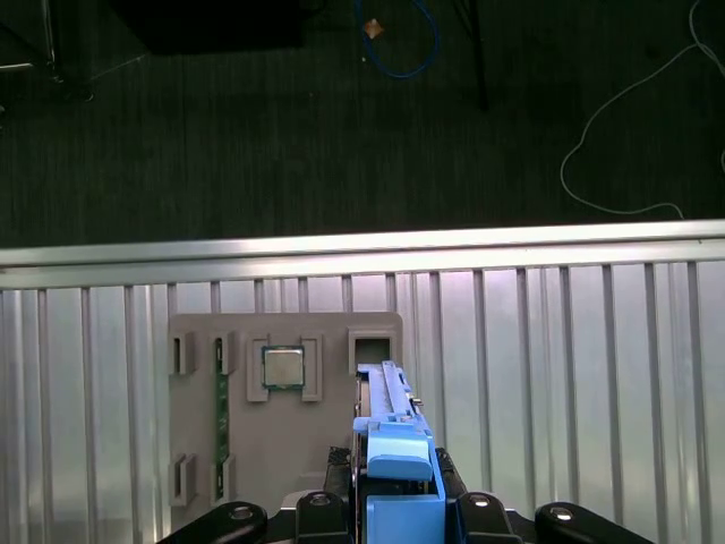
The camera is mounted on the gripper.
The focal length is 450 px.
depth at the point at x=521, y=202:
1232 mm
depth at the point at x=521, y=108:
1239 mm
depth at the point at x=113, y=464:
399 mm
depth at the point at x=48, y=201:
1217 mm
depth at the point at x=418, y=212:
1227 mm
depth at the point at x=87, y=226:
1217 mm
